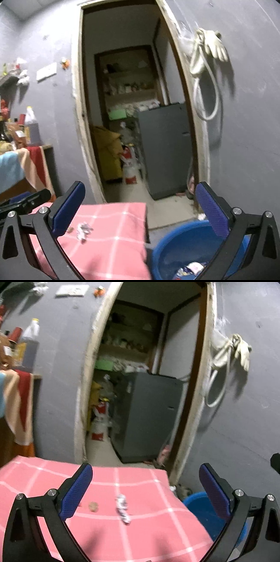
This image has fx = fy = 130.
<question>Out of the grey fridge near (150, 417) and the small brown scrap near (93, 506), which is closer in? Return JSON.</question>
<answer>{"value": "small brown scrap"}</answer>
<question>Estimate the distance between the camera and the surface at (108, 403). I need it in cm. Roughly is fine. Return JSON.</question>
<answer>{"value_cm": 162}</answer>
<question>am i right that the crumpled white wrapper near (122, 508) is further from camera than the open doorway near (144, 389)
Return JSON.</question>
<answer>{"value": false}</answer>
<question>In three-dimensional space, how far apart are the open doorway near (144, 389) and the crumpled white wrapper near (122, 508)? I need it in cm. Roughly is fine. Return JSON.</question>
<answer>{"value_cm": 94}</answer>
